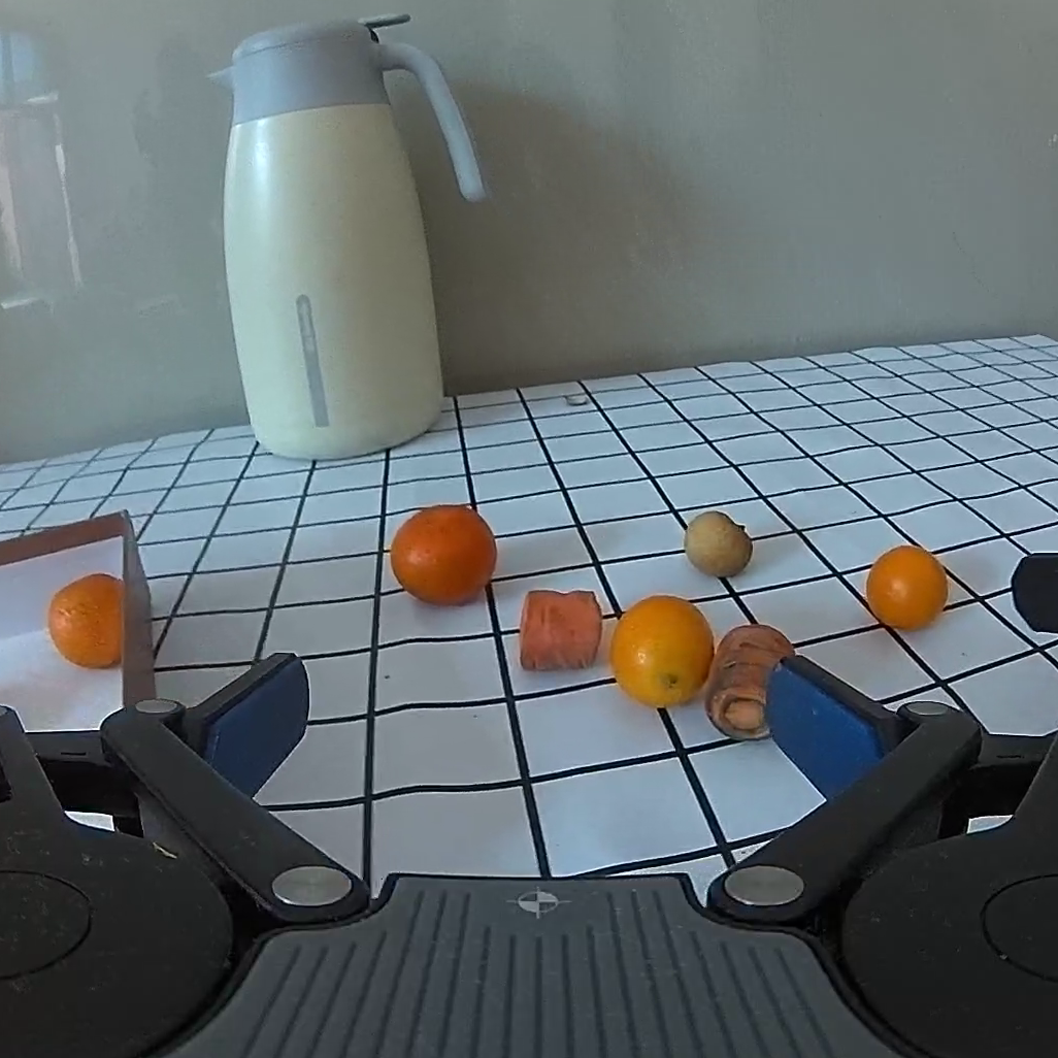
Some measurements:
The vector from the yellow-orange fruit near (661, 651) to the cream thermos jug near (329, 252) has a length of 31.9 cm.
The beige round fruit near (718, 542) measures 3.0 cm across.
